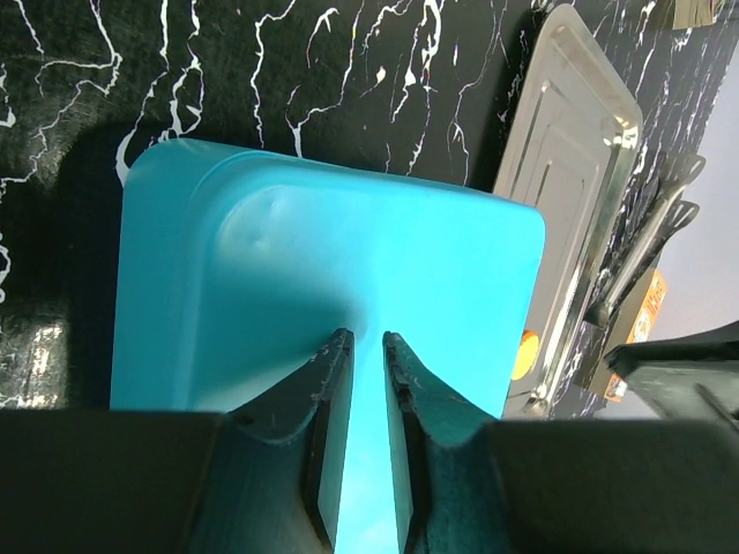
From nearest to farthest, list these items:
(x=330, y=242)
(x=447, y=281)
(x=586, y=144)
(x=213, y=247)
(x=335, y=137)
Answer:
(x=213, y=247) < (x=330, y=242) < (x=447, y=281) < (x=335, y=137) < (x=586, y=144)

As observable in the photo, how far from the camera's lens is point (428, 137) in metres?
0.25

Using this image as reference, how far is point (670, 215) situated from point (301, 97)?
1.962ft

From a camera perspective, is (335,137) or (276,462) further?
(335,137)

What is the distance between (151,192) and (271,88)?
0.07 metres

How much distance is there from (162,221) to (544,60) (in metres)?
0.29

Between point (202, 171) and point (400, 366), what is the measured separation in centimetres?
7.0

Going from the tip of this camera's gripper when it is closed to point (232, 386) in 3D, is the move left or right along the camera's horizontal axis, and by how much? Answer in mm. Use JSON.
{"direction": "left", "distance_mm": 36}

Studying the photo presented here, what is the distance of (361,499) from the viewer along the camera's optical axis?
0.18 metres

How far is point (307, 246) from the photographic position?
12.4cm

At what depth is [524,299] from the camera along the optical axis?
232 mm

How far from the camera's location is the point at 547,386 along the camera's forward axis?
1.642ft

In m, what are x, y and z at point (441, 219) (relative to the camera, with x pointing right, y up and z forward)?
(0.026, 0.023, 0.166)

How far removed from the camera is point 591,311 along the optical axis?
541mm

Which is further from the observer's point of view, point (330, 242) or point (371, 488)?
point (371, 488)

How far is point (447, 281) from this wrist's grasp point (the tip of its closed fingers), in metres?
0.05

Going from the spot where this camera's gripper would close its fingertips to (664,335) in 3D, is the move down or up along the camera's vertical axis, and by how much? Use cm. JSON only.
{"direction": "down", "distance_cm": 7.0}

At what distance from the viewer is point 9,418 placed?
0.110 feet

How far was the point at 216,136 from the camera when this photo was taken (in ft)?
0.55

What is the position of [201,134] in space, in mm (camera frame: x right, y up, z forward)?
(-62, 54, 164)

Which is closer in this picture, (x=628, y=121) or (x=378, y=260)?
(x=378, y=260)

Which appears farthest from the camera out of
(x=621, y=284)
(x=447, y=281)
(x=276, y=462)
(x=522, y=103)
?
(x=621, y=284)

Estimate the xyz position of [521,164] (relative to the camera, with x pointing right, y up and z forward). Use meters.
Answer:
(0.110, 0.086, 0.330)

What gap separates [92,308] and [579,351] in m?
0.54

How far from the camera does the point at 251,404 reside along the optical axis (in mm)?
83

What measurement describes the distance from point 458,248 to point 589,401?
603mm

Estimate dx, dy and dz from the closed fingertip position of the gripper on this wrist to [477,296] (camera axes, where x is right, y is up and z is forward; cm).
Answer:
(4.9, 1.3, 5.0)
